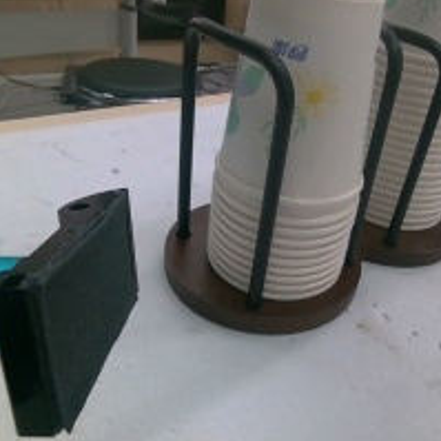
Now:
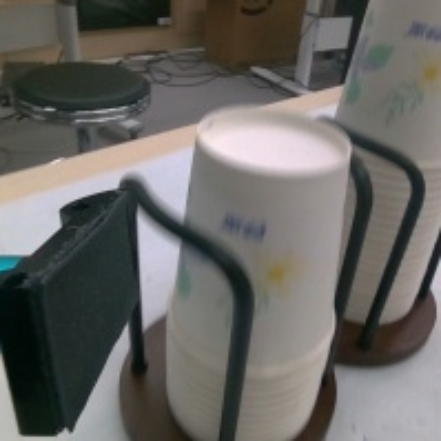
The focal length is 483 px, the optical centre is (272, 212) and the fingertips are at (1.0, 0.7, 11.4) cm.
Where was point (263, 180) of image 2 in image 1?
[310, 0]
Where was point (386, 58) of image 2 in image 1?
out of view
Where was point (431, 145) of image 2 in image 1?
out of view
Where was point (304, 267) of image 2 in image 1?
[339, 94]
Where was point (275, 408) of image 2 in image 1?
[306, 244]
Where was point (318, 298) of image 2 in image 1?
[348, 137]
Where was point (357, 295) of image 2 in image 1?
[385, 197]
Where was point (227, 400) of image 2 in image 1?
[262, 225]
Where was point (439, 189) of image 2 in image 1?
out of view
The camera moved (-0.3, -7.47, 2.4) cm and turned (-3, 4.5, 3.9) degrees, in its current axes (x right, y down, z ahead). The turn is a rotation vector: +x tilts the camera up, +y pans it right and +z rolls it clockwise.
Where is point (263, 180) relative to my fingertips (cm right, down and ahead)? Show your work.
Match in image 1: (310, 0)
Lens distortion: small
Corrected for the turn = (310, 0) rotated by (3, -4.5, -3.9) degrees = (257, -31)
Shift in y = -31 − 180 = -211 px
Pixels from centre = -31 − 212 = -243 px
Depth = (focal length × move down − pixels from centre × move ahead) / shift = (483 × (-7.47) − (-243) × 2.4) / (-211) = (-3608.01 − (-583.2)) / (-211) = -3024.81 / (-211) = 14.3 cm
Right of the camera = (x − centre x) × depth / focal length = (263 − 272) × 14.3 / 483 = -0.3 cm
Down from the camera = (y − centre y) × depth / focal length = (180 − 212) × 14.3 / 483 = -0.9 cm
From the fingertips = (right, down, depth) − fingertips = (-0.3, -0.9, 14.3) − (1.0, 0.7, 11.4) = (-1.3, -1.6, 2.9) cm
Between the fingers? no
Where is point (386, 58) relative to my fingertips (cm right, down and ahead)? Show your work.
Match in image 1: out of view, so can't triangulate
Depth ≈ 21.4 cm
Right of the camera = (x − centre x) × depth / focal length = (386 − 272) × 21.4 / 483 = 5.1 cm
Down from the camera = (y − centre y) × depth / focal length = (58 − 212) × 21.4 / 483 = -6.8 cm
From the fingertips = (right, down, depth) − fingertips = (5.1, -6.8, 21.4) − (1.0, 0.7, 11.4) = (4.1, -7.5, 10.0) cm
Between the fingers? no
